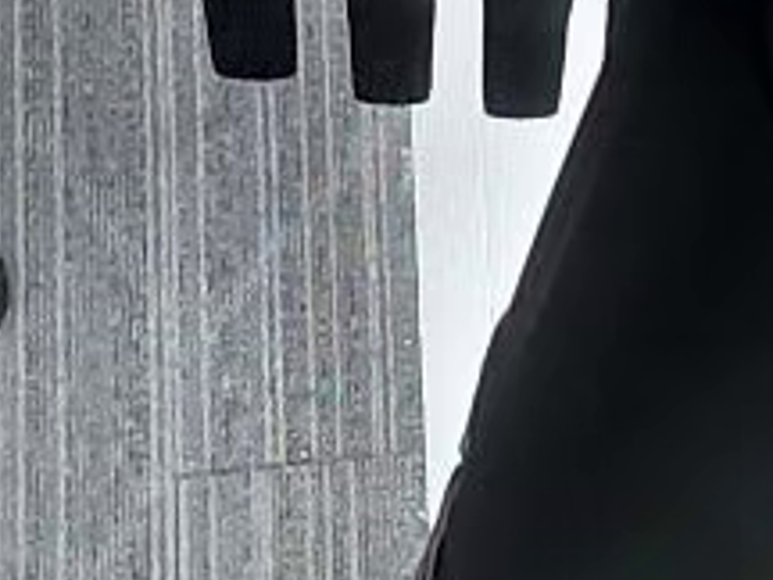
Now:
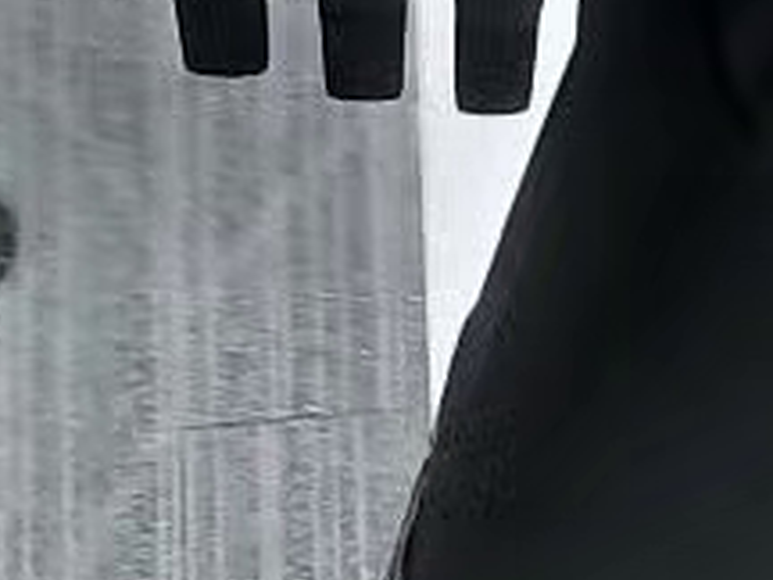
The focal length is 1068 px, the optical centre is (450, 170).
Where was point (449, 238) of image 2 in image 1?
[444, 283]
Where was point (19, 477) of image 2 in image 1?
[13, 528]
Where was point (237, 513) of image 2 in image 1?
[232, 560]
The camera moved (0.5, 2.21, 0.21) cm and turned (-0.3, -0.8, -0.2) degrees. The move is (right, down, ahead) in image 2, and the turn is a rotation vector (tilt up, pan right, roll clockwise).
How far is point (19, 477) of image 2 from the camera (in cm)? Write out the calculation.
Match in image 1: (13, 528)
Lens distortion: small
Corrected for the turn = (13, 528) rotated by (0.3, 0.8, 0.2) degrees = (30, 518)
Parallax in y = 518 - 477 = 41 px
Pixels from centre = 518 - 170 = 348 px
Depth = (focal length * move down - pixels from centre * move ahead) / parallax = (1068 * 2.21 - 348 * 0.21) / 41 = (2360.28 - 73.08) / 41 = 2287.2 / 41 = 55.8 cm
